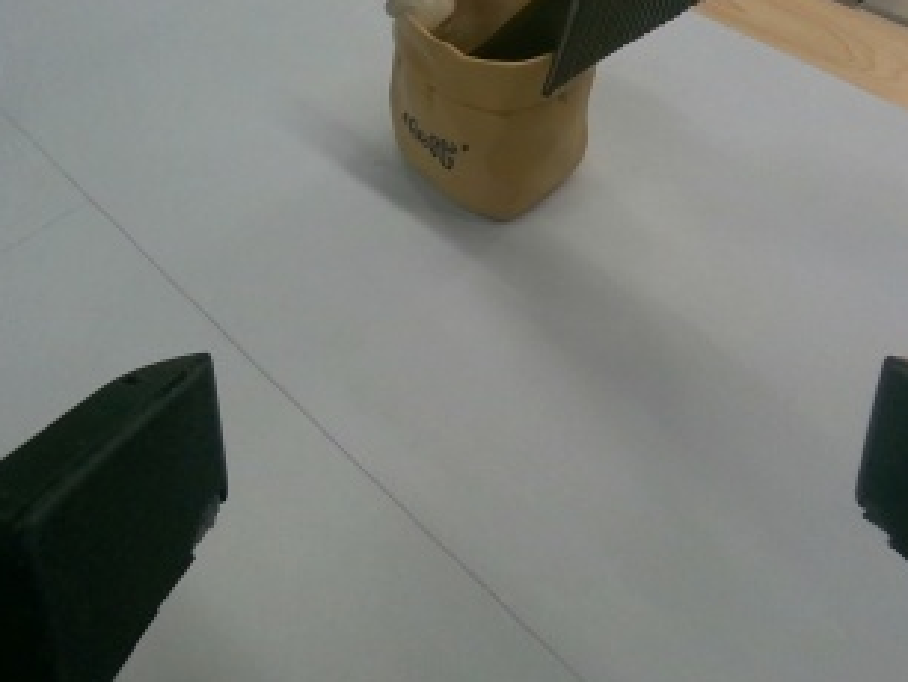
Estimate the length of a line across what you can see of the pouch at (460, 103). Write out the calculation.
Physical size: about 8.0 cm
Edge pixels: (390, 103), (586, 103)
Apparent size = 586 - 390 = 196 px
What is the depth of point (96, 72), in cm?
33.1
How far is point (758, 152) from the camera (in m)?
0.298
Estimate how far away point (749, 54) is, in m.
0.336
